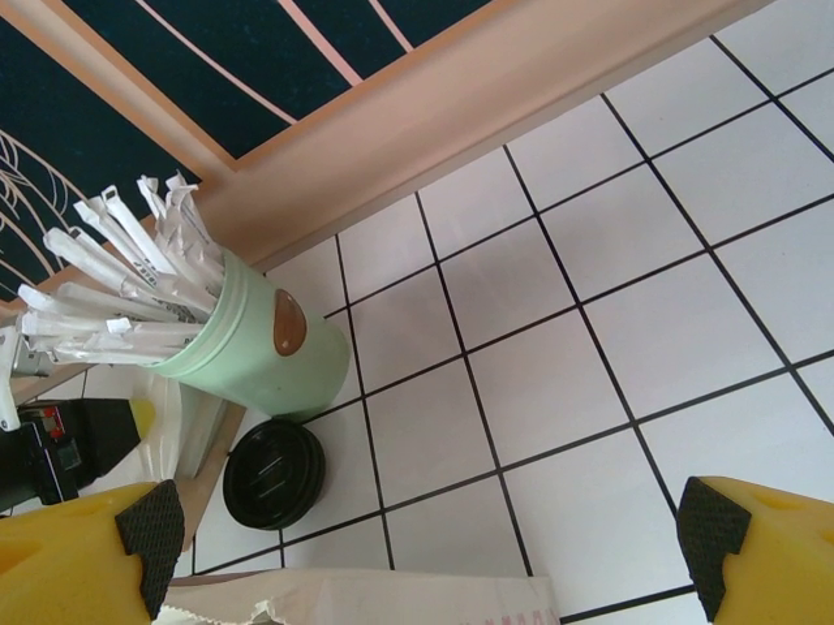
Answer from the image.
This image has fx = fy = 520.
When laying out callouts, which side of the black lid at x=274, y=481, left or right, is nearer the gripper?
right
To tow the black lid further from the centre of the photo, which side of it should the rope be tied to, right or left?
left
